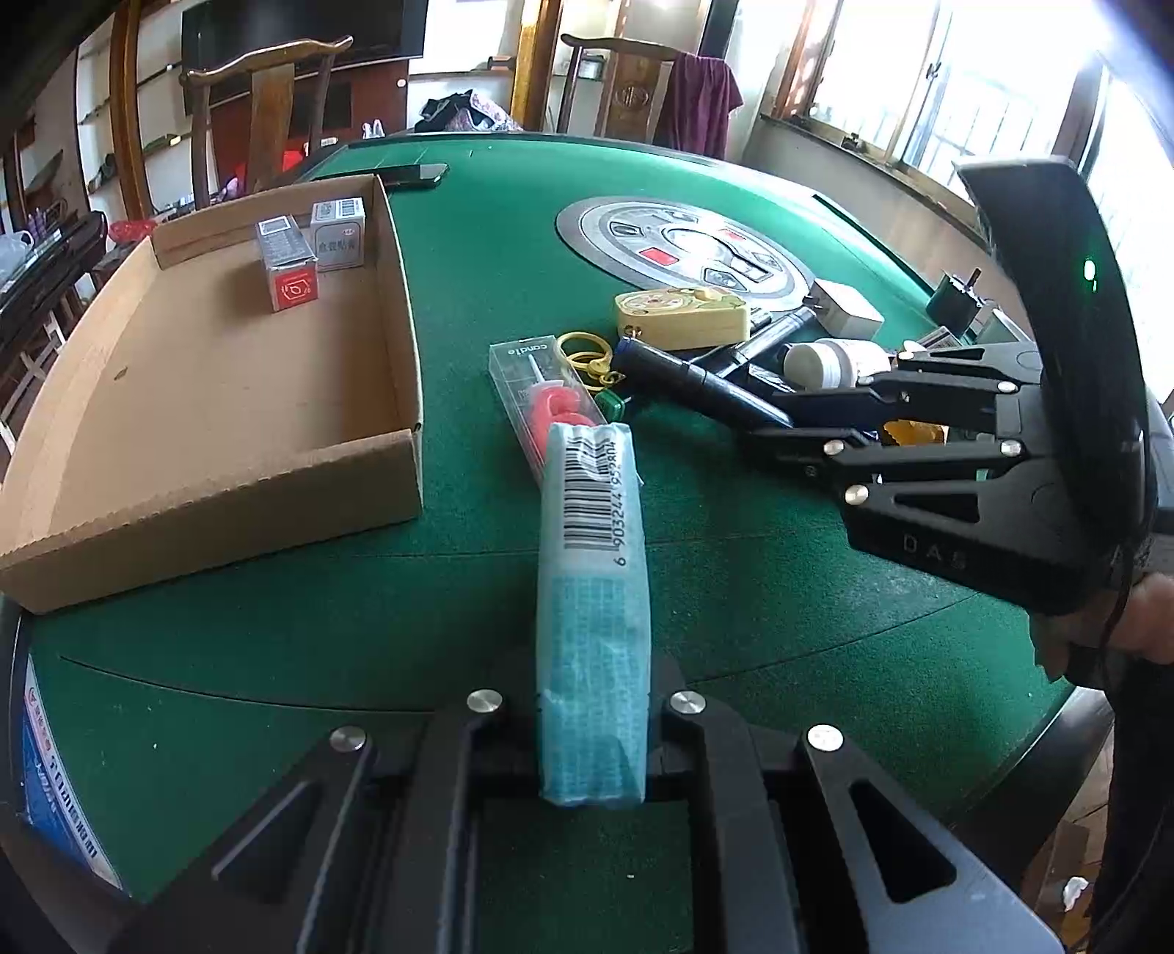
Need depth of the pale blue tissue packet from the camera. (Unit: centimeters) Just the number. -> 8.1
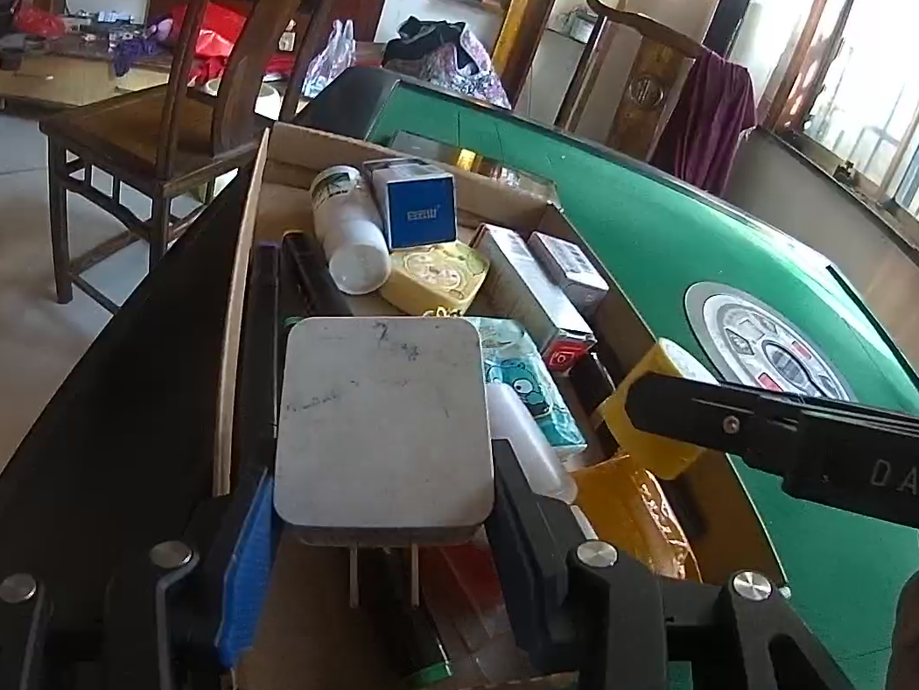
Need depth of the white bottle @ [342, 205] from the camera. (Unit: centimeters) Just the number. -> 25.7
